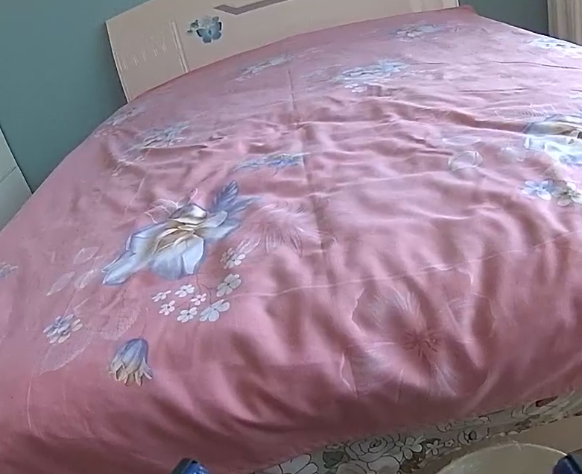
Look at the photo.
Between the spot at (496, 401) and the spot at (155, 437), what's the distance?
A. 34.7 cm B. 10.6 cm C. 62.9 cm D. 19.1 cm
A

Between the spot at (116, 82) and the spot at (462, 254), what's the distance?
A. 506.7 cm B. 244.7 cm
B

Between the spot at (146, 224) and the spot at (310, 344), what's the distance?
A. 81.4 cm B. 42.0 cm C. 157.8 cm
B

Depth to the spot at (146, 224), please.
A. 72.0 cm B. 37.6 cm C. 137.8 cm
A

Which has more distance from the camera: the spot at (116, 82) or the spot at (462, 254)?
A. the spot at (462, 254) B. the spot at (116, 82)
B

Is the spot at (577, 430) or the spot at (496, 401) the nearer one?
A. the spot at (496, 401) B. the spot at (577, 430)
A

